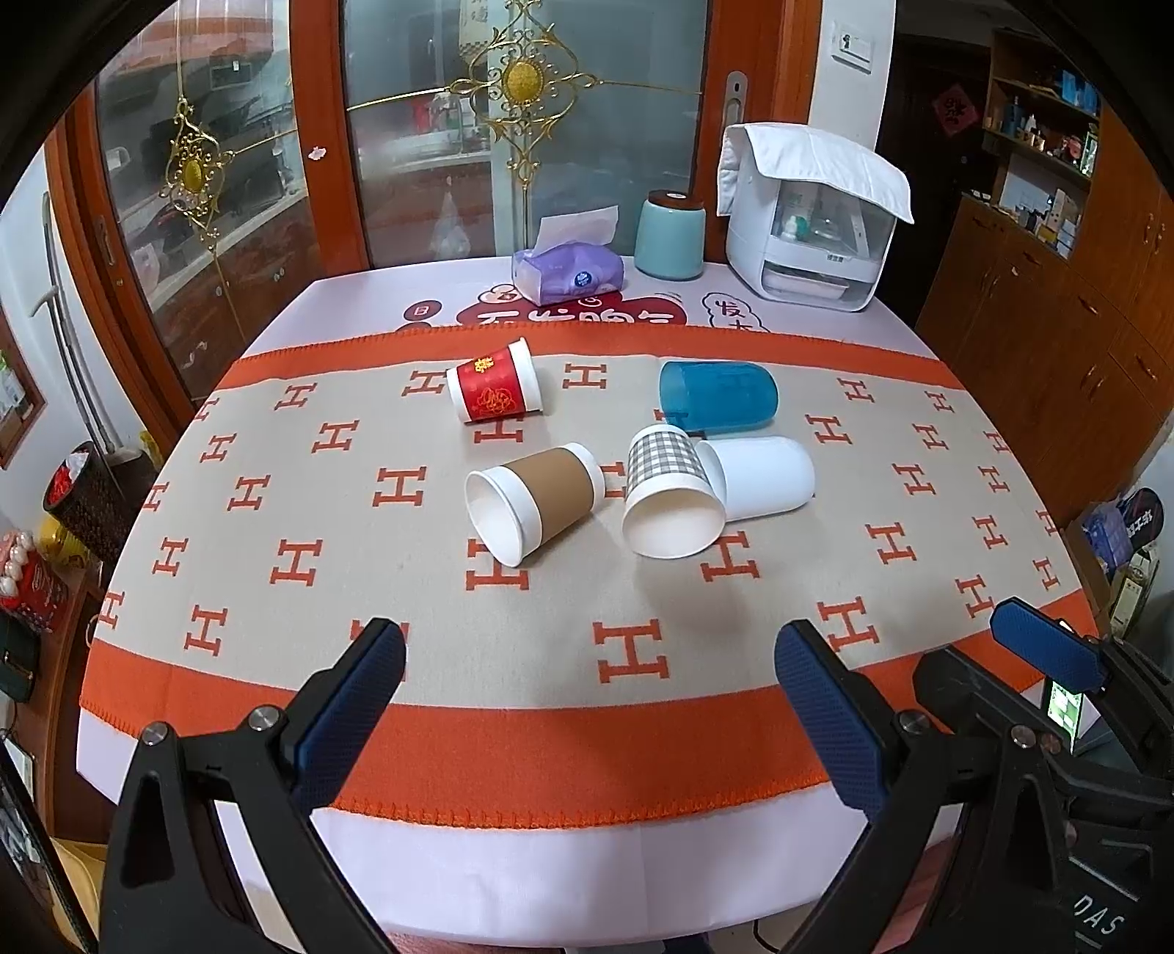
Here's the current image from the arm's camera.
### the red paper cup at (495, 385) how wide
about 7.7 cm

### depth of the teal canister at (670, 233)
about 59.2 cm

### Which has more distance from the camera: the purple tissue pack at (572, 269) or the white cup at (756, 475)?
the purple tissue pack

